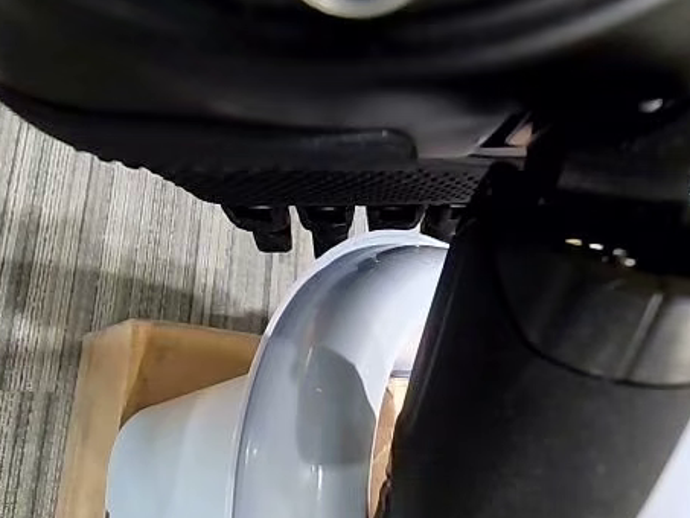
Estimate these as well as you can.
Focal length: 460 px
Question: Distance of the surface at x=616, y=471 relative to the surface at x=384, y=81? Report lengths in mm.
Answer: Best guess: 58 millimetres.

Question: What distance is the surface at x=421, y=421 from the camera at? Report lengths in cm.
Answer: The camera is 7.0 centimetres from the surface at x=421, y=421.

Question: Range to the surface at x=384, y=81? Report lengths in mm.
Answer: About 54 millimetres.

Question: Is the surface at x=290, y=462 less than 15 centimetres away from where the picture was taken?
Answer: Yes.

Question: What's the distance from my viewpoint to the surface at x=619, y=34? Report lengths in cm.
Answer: Approximately 4.7 centimetres.

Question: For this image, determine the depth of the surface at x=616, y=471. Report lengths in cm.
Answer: That's 5.9 centimetres.

